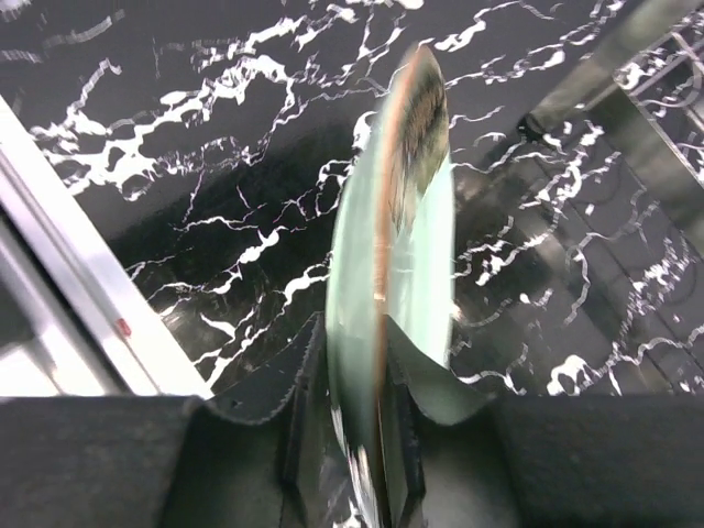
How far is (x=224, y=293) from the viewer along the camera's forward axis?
0.835ft

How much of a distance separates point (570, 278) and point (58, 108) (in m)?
0.355

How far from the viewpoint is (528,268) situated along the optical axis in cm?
30.2

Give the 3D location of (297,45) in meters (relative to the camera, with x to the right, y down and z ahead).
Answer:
(-0.042, -0.159, 0.306)

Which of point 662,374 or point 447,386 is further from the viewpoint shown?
point 662,374

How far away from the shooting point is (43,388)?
0.731 feet

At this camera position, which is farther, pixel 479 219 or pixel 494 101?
pixel 494 101

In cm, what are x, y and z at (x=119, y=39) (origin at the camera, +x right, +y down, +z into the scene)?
(-15.5, -15.0, 27.9)

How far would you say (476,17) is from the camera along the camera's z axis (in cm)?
34.9

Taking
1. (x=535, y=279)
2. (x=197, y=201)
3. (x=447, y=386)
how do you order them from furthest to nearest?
(x=535, y=279)
(x=197, y=201)
(x=447, y=386)

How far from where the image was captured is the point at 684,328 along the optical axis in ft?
1.046

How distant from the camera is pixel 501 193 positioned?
0.313m

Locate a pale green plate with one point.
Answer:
[424,252]

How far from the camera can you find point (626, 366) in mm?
300

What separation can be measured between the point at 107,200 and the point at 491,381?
0.261 meters

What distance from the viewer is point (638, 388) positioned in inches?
11.73

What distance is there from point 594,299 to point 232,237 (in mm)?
254

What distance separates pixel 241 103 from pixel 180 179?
0.067 metres
